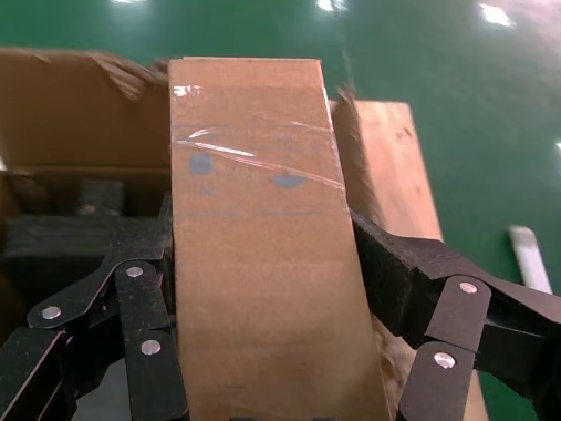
Which is closer to the camera if you compare the surface at x=531, y=4 and the surface at x=26, y=33?
A. the surface at x=26, y=33
B. the surface at x=531, y=4
=> A. the surface at x=26, y=33
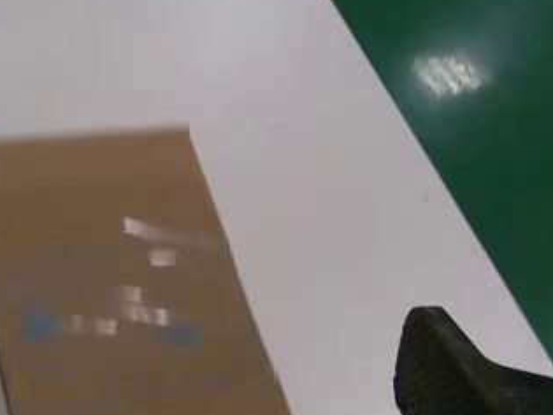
Which is closer to the camera if you compare the surface at x=464, y=127 and the surface at x=167, y=113?
A. the surface at x=464, y=127
B. the surface at x=167, y=113
=> B. the surface at x=167, y=113
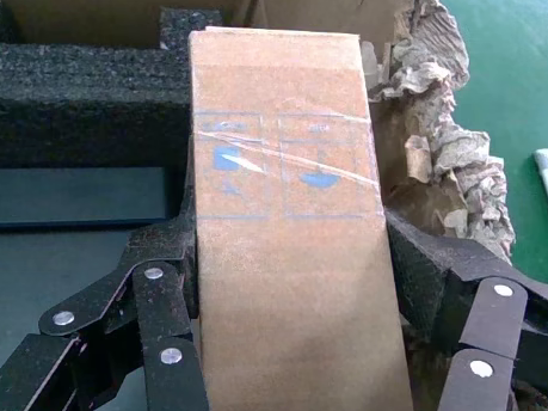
Which is closer to the camera if you compare the surface at x=78, y=284 and the surface at x=531, y=209?
A. the surface at x=531, y=209
B. the surface at x=78, y=284
=> B. the surface at x=78, y=284
